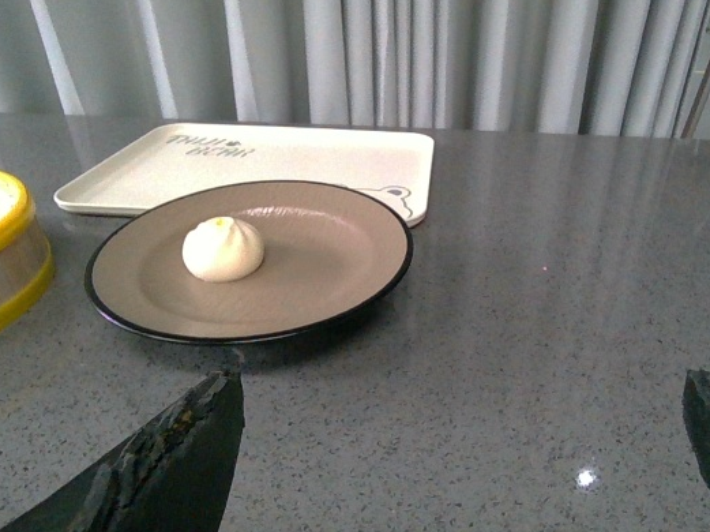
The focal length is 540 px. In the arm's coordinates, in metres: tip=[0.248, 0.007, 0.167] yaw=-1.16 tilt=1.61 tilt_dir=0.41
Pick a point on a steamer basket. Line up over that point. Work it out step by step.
Steamer basket: pixel (12, 259)
Where the gripper would land: below the image
Error right in the image ≈ -0.287 m
Error up in the image ≈ 0.257 m
Image right, in the arm's axes = (cos(yaw), sin(yaw)) = (cos(-1.16), sin(-1.16)) = (0.399, -0.917)
Image up, in the arm's axes = (-sin(yaw), cos(yaw)) = (0.917, 0.399)
Move = error right × image right + error up × image up = -0.287 × (0.399, -0.917) + 0.257 × (0.917, 0.399) = (0.121, 0.366) m
Target = tip + move = (0.248, 0.007) + (0.121, 0.366) = (0.369, 0.373) m
Length of the move = √(0.121² + 0.366²) = 0.385 m
Lined up to begin with (within 0.02 m)? 0.385 ≥ 0.02, so no
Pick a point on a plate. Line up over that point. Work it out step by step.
Plate: pixel (340, 248)
Where the gripper would land: below the image
Error right in the image ≈ -0.063 m
Error up in the image ≈ 0.307 m
Image right, in the arm's axes = (cos(yaw), sin(yaw)) = (cos(-1.16), sin(-1.16)) = (0.399, -0.917)
Image up, in the arm's axes = (-sin(yaw), cos(yaw)) = (0.917, 0.399)
Move = error right × image right + error up × image up = -0.063 × (0.399, -0.917) + 0.307 × (0.917, 0.399) = (0.256, 0.180) m
Target = tip + move = (0.248, 0.007) + (0.256, 0.180) = (0.504, 0.187) m
Length of the move = √(0.256² + 0.180²) = 0.313 m
Lined up to begin with (within 0.02 m)? 0.313 ≥ 0.02, so no
